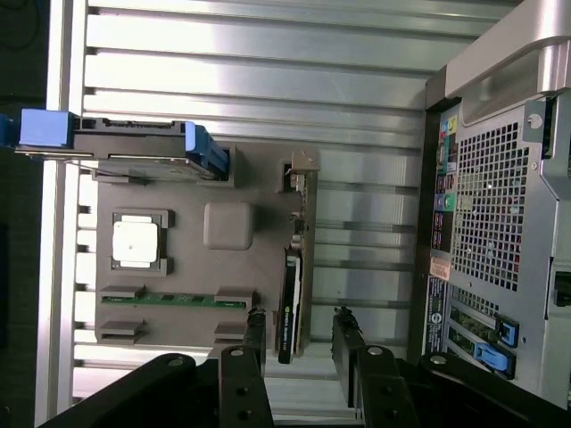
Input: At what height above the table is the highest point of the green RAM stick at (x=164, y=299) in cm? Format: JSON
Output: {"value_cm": 3.3}
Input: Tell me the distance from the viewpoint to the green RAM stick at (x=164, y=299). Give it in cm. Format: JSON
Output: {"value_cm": 33.7}
